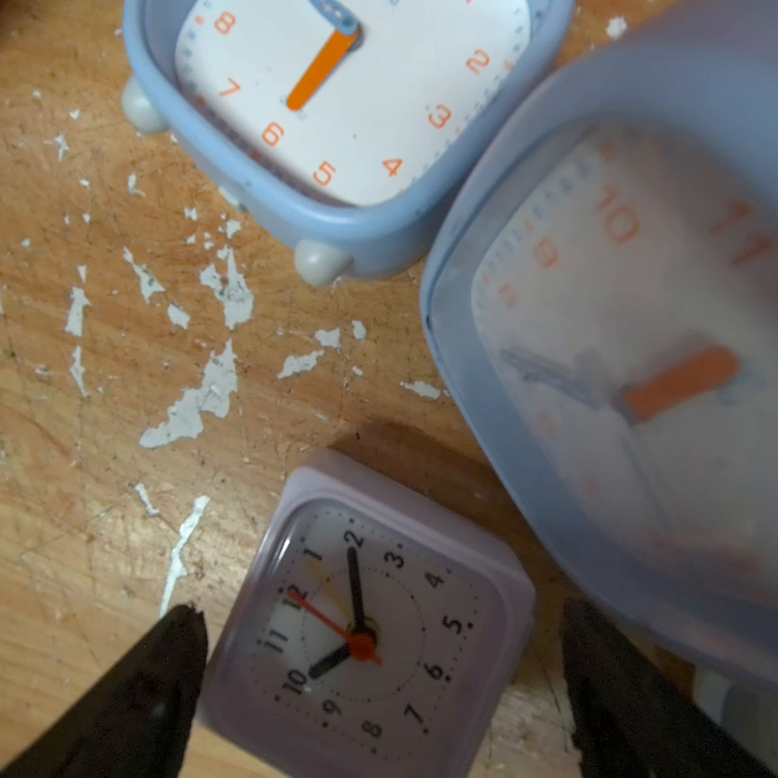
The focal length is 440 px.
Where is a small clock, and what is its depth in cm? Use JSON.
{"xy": [377, 630], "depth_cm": 10.2}
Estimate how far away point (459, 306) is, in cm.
10.6
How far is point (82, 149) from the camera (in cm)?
14.0
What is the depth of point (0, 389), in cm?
13.6
